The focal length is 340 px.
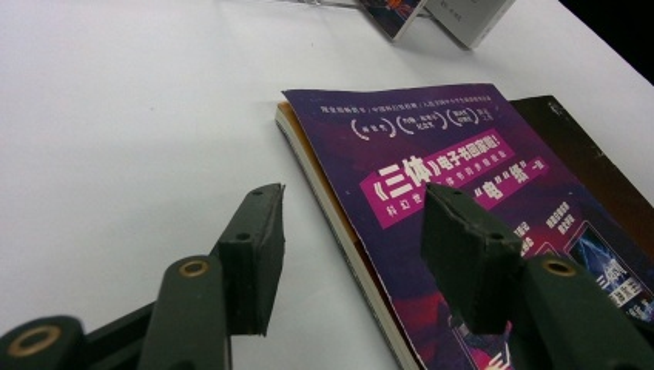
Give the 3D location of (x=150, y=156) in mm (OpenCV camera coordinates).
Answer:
(-77, -13, 145)

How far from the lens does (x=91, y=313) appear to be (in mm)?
107

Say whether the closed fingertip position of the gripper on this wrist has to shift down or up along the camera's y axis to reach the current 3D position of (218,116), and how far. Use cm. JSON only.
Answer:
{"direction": "up", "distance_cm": 4.3}

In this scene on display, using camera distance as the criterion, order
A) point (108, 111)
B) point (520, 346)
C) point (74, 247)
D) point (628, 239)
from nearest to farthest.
1. point (520, 346)
2. point (74, 247)
3. point (108, 111)
4. point (628, 239)

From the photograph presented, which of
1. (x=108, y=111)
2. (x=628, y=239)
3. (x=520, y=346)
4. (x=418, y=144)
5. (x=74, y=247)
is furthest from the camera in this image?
(x=628, y=239)

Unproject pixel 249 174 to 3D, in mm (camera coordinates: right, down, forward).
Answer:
(-36, -5, 157)

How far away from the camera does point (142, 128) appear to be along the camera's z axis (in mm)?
151

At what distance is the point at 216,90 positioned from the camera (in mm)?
180

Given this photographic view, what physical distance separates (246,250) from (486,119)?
0.216m

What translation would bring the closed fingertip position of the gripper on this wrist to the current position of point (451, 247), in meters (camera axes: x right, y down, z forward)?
(0.022, 0.008, -0.029)

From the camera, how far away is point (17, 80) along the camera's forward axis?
0.472 ft

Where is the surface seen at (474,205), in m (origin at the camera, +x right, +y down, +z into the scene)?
(0.039, 0.005, 0.087)

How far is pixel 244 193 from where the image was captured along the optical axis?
150 millimetres

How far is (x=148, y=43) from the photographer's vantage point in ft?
0.599

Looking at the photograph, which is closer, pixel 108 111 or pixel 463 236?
pixel 463 236

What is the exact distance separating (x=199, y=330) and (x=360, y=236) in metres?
0.095

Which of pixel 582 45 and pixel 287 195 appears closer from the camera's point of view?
pixel 287 195

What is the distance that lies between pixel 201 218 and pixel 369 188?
7.6 centimetres

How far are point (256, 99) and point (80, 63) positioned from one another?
85 millimetres

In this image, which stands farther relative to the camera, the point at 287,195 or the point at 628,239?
the point at 628,239

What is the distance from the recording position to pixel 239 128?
0.170 meters

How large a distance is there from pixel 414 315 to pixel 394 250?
27 mm

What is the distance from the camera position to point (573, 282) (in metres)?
0.060

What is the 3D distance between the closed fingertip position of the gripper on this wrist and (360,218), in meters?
0.034

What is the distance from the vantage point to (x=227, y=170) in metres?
0.154

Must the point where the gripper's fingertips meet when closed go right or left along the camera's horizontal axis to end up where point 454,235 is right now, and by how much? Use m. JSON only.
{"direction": "right", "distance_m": 0.022}
